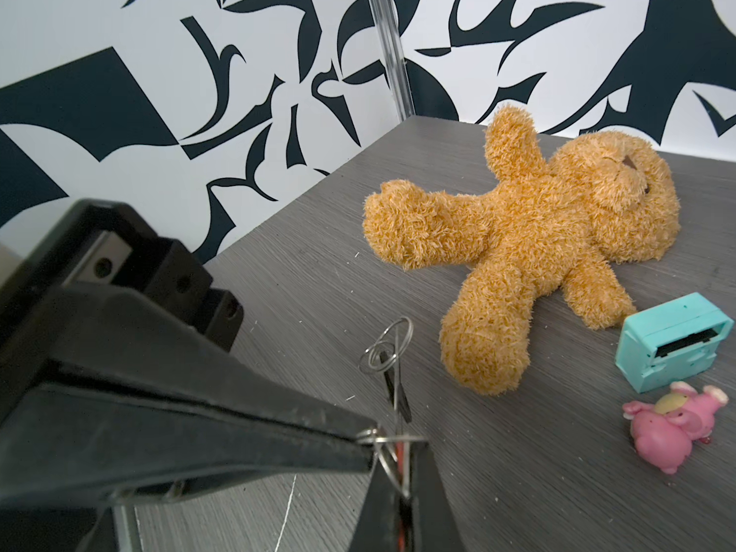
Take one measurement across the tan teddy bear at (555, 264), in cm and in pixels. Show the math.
Real size ≈ 20.0 cm
Edges: (485, 150), (595, 328)
Apparent size = √((595 − 485)² + (328 − 150)²) = 209 px
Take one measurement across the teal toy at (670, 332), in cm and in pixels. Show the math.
Real size ≈ 6.2 cm
Edges: (660, 304), (687, 377)
Apparent size = √((687 − 660)² + (377 − 304)²) = 78 px
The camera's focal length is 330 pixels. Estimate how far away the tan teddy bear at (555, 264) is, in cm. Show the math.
Distance from the camera = focal length × real size ÷ apparent size = 330 × 20.0 ÷ 209 = 31.6 cm
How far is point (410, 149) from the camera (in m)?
0.668
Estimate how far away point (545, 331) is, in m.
0.325
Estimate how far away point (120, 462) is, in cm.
7.2
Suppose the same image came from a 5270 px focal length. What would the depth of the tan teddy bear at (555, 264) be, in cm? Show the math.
Distance from the camera = focal length × real size ÷ apparent size = 5270 × 20.0 ÷ 209 = 504.3 cm
